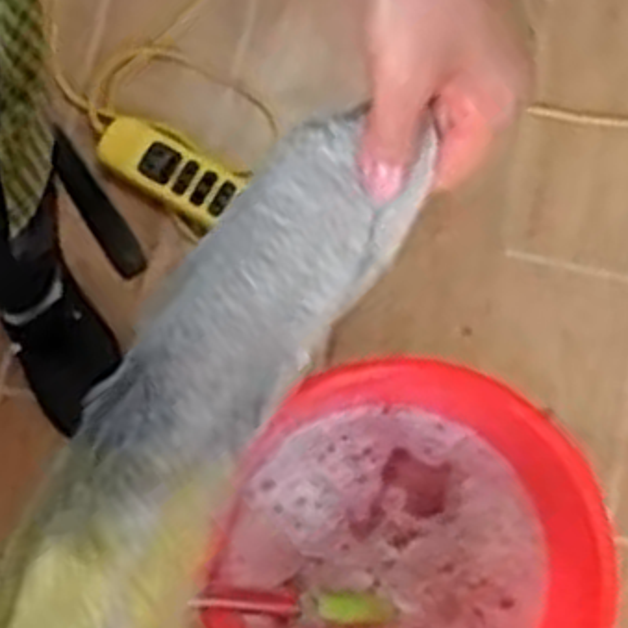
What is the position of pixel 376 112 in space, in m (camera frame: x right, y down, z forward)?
(0.022, -0.072, 0.478)

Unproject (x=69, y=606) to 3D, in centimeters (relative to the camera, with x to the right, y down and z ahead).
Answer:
(-9.2, 11.0, 50.1)

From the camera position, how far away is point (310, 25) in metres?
1.45

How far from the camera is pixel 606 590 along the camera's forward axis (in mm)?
1023

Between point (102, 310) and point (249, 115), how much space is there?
0.25 metres

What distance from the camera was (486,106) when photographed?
47.9 centimetres

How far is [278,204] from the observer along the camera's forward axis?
1.642 feet

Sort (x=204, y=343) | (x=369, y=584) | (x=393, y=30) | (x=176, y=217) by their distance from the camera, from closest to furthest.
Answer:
(x=393, y=30) → (x=204, y=343) → (x=369, y=584) → (x=176, y=217)

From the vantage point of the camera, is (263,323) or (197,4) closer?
(263,323)

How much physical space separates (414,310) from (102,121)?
37.2 centimetres

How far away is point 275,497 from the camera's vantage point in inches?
44.99

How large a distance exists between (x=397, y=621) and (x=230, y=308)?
0.69 meters

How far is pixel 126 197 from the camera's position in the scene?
4.352 feet

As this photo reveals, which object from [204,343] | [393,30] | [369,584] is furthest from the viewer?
[369,584]

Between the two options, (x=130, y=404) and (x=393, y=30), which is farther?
(x=130, y=404)

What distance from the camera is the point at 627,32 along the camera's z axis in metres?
1.36

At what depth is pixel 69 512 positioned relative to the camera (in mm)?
512

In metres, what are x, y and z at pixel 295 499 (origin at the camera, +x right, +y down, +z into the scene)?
(-0.017, 0.155, 1.139)

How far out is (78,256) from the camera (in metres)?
1.33

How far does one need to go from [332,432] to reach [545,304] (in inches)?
13.39

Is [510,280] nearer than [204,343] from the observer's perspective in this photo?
No

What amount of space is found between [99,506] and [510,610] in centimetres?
71.4

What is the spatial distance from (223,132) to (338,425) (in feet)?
1.19
